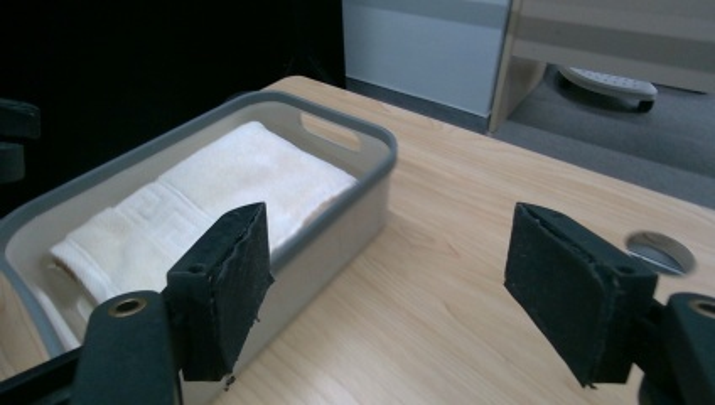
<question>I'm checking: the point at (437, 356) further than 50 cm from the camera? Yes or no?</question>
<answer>no</answer>
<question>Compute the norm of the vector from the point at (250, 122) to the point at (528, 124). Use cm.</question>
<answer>roughly 142.0 cm</answer>
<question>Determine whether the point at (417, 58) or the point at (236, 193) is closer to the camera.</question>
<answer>the point at (236, 193)</answer>
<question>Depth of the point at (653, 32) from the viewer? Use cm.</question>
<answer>roughly 103.0 cm</answer>
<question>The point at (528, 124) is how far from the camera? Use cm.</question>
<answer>roughly 152.0 cm</answer>
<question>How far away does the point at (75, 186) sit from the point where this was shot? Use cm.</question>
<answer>roughly 28.9 cm</answer>
